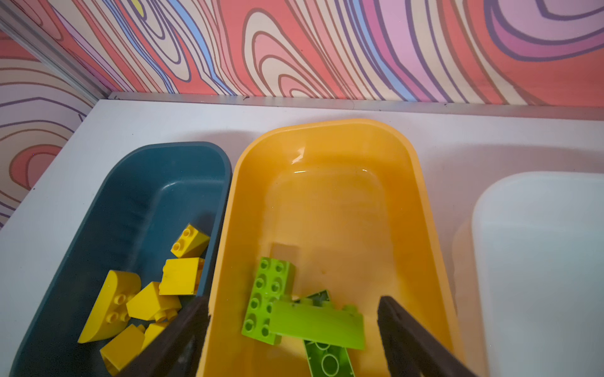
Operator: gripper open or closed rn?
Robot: It's open, with the two fingers spread apart.
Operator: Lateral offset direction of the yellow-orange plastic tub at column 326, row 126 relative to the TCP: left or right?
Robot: right
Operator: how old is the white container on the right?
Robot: Can't tell from a photo.
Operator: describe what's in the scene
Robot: Three plastic bins sit on a white surface: a dark teal one on the left holding yellow toy bricks, a yellow-orange one in the middle holding green bricks, and a white one partly in view on the right. Two dark, blurry gripper fingers reach in from the bottom, around a green brick. Behind the bins is a colorful swirly patterned backdrop in pink, orange, red and blue.
